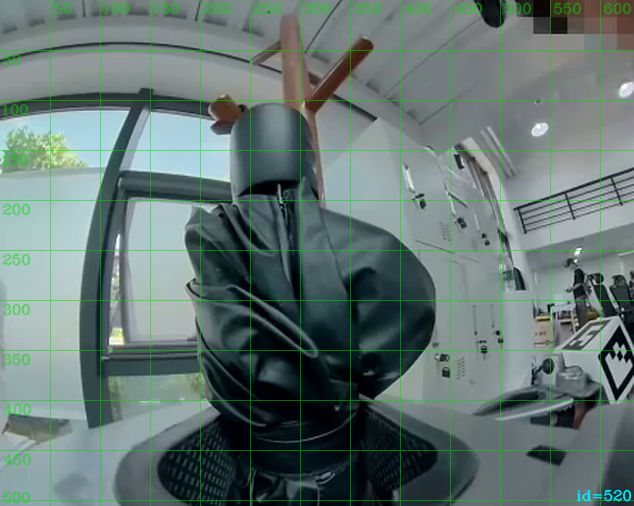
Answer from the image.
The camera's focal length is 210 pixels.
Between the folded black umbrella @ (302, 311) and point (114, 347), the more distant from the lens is point (114, 347).
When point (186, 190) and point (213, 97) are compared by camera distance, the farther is point (213, 97).
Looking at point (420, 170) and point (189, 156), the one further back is point (189, 156).
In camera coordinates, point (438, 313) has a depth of 538 millimetres.
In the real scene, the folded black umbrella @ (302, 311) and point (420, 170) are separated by 802 millimetres, point to point.
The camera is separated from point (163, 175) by 899 millimetres.
